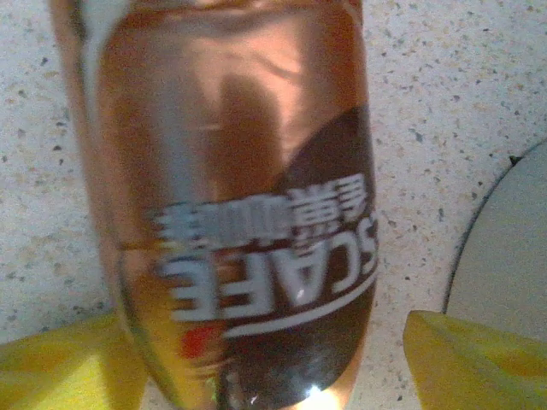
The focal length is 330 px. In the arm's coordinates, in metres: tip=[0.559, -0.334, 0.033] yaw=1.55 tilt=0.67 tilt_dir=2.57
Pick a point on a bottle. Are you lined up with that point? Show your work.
Bottle: at (223, 111)
Going straight down, the gripper lands at: (278, 326)
Error right in the picture ≈ -0.022 m
Error up in the picture ≈ 0.048 m
Picture right, in the arm's axes = (cos(yaw), sin(yaw)) = (cos(1.55), sin(1.55)) = (0.021, 1.000)
Picture up, in the arm's axes = (-sin(yaw), cos(yaw)) = (-1.000, 0.021)
Move = error right × picture right + error up × picture up = -0.022 × (0.021, 1.000) + 0.048 × (-1.000, 0.021) = (-0.048, -0.021) m
New position = tip + move = (0.559, -0.334) + (-0.048, -0.021) = (0.511, -0.355) m
Length of the move = √((-0.048)² + (-0.021)²) = 0.052 m
Lined up (within 0.02 m)? 0.052 ≥ 0.02, so no
